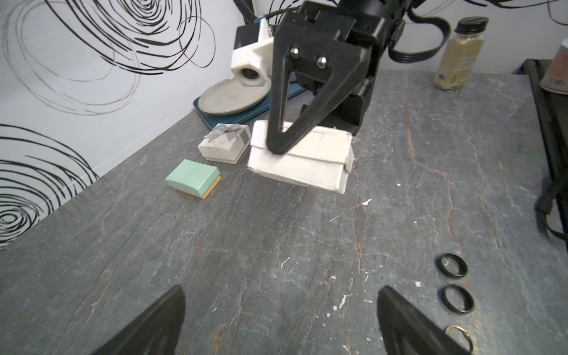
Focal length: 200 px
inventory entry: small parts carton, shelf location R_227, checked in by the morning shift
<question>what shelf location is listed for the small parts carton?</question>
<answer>R_227</answer>
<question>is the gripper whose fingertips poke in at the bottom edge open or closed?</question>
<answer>it looks open</answer>
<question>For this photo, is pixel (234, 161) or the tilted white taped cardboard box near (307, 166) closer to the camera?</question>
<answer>The tilted white taped cardboard box near (307, 166).</answer>
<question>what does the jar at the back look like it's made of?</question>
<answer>it looks like clear glass or plastic.</answer>
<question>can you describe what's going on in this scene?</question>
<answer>a black robot gripper is holding a white box above a dark grey, stone-look table. a pale green block, a small clear-and-white box and a round plate on a blue tray sit behind it, with a jar further back and some rings at the right. the white backdrop on the left has black swirly line patterns.</answer>
